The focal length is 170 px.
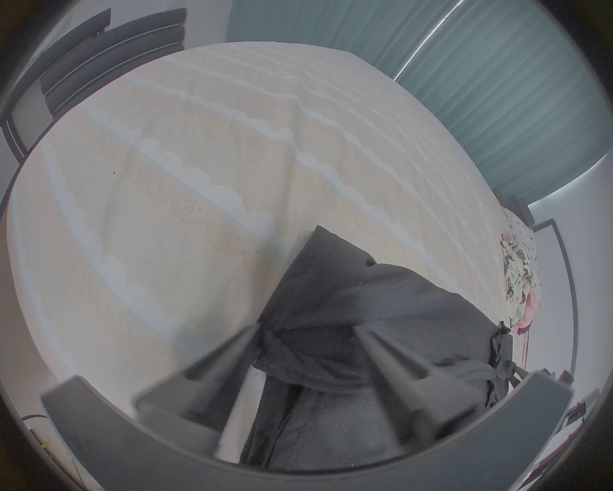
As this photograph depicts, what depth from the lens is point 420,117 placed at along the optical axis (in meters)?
0.42

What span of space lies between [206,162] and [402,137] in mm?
308

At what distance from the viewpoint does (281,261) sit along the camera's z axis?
0.10m

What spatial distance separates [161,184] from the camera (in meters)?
0.08

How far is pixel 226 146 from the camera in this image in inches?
4.34

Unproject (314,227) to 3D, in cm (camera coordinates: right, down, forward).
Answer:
(0.6, -1.3, 11.5)

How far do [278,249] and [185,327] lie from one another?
0.07 m

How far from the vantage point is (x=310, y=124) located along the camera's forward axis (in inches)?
6.08

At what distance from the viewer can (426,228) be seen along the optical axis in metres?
0.17

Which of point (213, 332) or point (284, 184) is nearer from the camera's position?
point (213, 332)

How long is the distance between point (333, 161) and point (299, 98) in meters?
0.12

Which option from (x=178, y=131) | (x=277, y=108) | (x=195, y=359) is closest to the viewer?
(x=195, y=359)

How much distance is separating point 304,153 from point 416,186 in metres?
0.16

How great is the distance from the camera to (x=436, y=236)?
17.7cm

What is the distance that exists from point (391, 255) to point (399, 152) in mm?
176

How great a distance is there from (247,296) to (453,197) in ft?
1.23

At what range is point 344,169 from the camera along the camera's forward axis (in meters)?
0.15

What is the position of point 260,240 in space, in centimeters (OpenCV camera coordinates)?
(-2.7, -0.3, 9.9)

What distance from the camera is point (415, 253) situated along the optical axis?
15.0 cm

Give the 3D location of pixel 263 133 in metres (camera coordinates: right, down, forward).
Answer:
(-0.037, -0.098, 0.127)

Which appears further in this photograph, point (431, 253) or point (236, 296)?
point (431, 253)

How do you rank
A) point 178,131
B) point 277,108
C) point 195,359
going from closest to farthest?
point 195,359, point 178,131, point 277,108

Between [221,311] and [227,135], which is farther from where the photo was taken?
[227,135]
